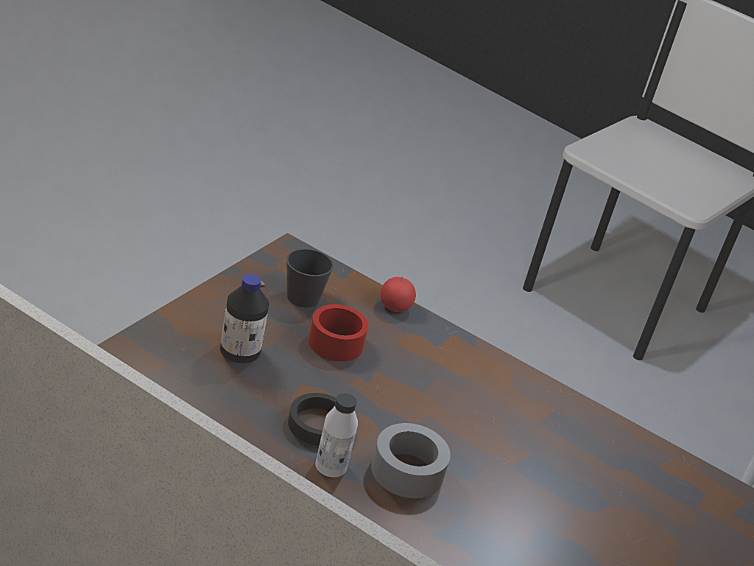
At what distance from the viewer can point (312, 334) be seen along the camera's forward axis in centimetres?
200.3

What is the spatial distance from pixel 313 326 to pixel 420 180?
1.901m

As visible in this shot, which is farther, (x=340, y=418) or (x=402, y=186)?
(x=402, y=186)

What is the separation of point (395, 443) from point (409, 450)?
0.111 ft

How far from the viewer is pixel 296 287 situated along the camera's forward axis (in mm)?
2078

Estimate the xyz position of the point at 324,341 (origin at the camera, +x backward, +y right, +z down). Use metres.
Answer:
(-1.983, -0.088, 0.098)

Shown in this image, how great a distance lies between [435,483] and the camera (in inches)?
69.65

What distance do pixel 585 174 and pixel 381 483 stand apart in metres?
2.530

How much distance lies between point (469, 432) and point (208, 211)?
171.8cm

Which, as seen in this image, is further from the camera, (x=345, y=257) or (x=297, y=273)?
(x=345, y=257)

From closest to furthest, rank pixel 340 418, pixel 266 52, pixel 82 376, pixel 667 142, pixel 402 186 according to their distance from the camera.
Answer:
pixel 82 376 < pixel 340 418 < pixel 667 142 < pixel 402 186 < pixel 266 52

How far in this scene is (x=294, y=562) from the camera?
4.795 feet

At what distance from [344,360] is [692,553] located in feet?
2.083

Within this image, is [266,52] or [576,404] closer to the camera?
[576,404]

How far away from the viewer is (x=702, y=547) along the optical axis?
180.2 centimetres

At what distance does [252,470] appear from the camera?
143.7 centimetres

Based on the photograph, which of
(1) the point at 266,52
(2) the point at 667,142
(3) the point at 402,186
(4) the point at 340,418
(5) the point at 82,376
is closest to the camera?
(5) the point at 82,376

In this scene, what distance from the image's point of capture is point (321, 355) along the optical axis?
6.563 ft

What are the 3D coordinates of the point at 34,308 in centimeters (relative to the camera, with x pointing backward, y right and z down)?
(-158.2, -45.6, 3.4)

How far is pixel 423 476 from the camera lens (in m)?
1.744

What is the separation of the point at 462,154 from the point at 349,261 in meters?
0.854

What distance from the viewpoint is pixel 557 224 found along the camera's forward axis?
3.781m

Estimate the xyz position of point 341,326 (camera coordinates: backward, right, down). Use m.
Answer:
(-2.064, -0.062, 0.075)
